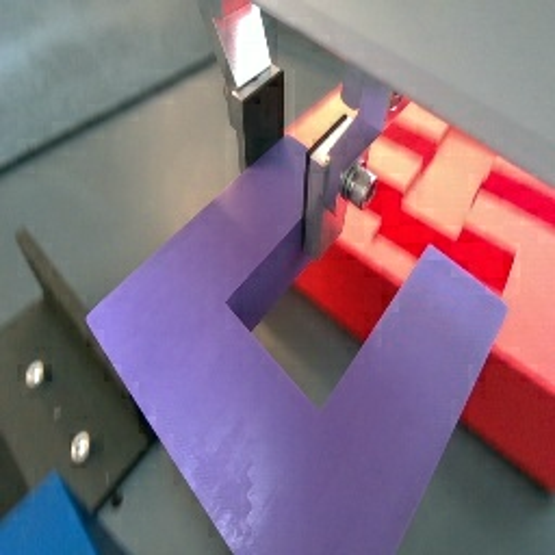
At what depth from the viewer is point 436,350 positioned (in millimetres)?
108

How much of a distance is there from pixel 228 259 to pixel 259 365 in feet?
0.110

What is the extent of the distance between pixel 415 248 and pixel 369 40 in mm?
193

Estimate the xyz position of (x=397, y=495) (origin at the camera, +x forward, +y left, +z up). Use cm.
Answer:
(9.0, -3.4, -4.4)

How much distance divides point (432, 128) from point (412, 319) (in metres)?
0.210

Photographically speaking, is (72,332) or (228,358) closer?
(228,358)

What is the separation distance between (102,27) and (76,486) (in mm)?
366

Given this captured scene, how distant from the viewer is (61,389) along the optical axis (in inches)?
7.80

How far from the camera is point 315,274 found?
0.752 ft

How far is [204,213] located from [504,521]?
0.626 ft

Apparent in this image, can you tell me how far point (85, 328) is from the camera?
0.169 metres

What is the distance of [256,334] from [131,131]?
242 millimetres

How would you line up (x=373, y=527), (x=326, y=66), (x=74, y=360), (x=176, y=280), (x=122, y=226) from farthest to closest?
1. (x=326, y=66)
2. (x=122, y=226)
3. (x=74, y=360)
4. (x=176, y=280)
5. (x=373, y=527)

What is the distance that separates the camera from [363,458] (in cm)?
9.3

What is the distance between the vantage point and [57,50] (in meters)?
0.346

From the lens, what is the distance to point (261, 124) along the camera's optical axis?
0.466 ft

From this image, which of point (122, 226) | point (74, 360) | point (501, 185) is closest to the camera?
point (74, 360)

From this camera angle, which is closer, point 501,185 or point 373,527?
point 373,527

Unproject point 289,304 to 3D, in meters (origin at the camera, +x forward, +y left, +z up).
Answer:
(0.244, -0.013, -0.015)

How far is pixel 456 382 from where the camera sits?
0.103 m

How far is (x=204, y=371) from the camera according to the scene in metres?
0.104

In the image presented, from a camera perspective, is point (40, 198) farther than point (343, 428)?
Yes

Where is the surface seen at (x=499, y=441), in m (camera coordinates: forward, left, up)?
(0.185, -0.126, -0.068)
